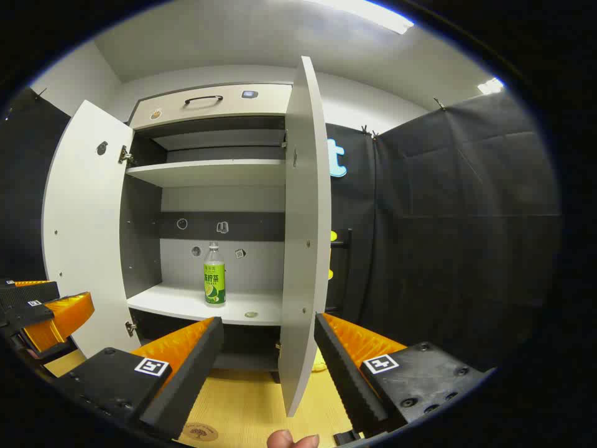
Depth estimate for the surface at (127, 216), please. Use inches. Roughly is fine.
17 in
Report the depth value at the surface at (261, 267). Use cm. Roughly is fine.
76 cm
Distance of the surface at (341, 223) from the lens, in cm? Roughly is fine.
117 cm
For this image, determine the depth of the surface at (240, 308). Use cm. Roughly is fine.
53 cm
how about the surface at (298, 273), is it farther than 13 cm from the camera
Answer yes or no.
yes
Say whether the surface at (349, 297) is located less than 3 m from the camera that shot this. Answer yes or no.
yes
